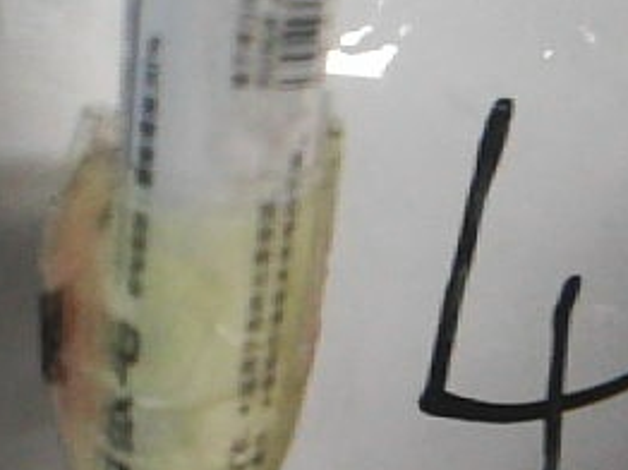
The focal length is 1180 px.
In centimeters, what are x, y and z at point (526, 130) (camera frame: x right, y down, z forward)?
(2.7, -1.3, 15.8)

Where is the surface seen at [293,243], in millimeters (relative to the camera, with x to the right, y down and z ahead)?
(-2, 1, 88)

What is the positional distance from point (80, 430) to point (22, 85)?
0.128ft

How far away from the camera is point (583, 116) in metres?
0.163

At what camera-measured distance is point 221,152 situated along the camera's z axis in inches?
3.26

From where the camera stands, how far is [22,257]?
0.123m

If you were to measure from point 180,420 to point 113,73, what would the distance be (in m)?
0.046

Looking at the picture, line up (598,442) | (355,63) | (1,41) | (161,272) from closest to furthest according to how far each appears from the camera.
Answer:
(161,272) → (1,41) → (355,63) → (598,442)

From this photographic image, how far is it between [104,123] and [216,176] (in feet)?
0.133

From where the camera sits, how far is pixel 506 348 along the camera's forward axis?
0.170 metres

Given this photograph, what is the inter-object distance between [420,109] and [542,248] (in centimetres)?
3.2

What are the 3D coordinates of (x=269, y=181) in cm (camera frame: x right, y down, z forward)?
(-0.3, -0.4, 8.5)

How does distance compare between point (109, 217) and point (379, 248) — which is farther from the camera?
point (379, 248)

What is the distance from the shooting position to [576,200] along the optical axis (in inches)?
6.61

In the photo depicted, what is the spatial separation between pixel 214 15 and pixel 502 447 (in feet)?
0.366

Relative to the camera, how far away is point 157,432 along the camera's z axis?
91 millimetres

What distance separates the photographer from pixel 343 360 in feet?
0.503

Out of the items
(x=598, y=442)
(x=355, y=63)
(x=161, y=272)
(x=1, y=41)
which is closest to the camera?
(x=161, y=272)

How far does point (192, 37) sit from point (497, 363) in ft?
0.331

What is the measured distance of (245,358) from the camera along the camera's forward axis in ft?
0.295

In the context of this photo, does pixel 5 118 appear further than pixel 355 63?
No

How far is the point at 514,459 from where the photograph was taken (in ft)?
0.586

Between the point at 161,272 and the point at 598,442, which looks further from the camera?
the point at 598,442
